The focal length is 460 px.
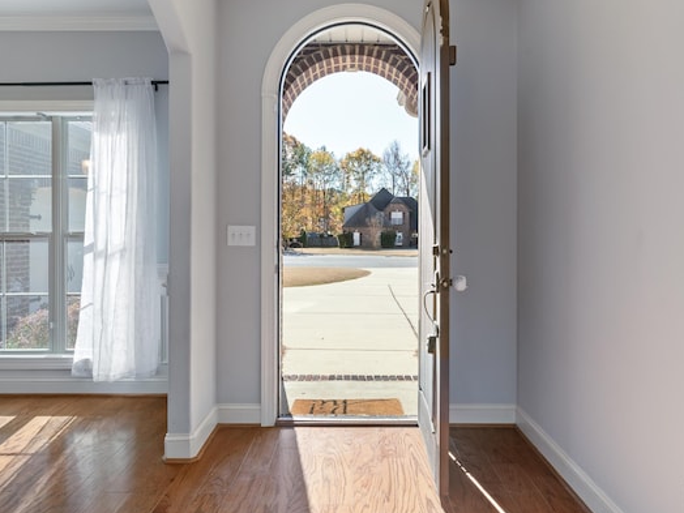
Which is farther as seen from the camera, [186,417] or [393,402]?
[393,402]

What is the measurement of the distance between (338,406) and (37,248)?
258cm

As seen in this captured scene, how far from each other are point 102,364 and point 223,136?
70.3 inches

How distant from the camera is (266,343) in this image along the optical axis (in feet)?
9.28

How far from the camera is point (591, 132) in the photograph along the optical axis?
1.94 meters

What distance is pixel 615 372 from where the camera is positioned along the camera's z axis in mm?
1762

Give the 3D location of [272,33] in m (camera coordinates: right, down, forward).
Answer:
(-0.43, -1.38, 2.83)

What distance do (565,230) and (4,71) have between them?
3.94 meters

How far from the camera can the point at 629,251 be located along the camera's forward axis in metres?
1.67

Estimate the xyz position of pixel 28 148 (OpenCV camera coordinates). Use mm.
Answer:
(-2382, -824, 3536)

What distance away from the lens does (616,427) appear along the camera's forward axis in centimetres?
175

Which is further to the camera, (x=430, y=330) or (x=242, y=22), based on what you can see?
(x=242, y=22)

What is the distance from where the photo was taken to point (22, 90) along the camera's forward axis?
338cm

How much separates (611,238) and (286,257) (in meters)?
3.49

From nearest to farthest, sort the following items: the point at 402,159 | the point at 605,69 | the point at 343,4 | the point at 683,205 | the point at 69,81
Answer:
the point at 683,205, the point at 605,69, the point at 343,4, the point at 69,81, the point at 402,159

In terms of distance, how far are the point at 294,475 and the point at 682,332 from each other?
1754mm

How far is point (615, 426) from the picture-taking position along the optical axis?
5.76ft

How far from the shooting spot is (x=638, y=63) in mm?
1612

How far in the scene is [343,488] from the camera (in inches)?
83.5

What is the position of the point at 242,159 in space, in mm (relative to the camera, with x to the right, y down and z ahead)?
(-617, -599, 2848)

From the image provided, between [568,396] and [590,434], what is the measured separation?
22cm

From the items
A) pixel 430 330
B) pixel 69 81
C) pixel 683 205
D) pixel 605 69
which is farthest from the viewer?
pixel 69 81

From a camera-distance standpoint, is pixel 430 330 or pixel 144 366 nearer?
pixel 430 330
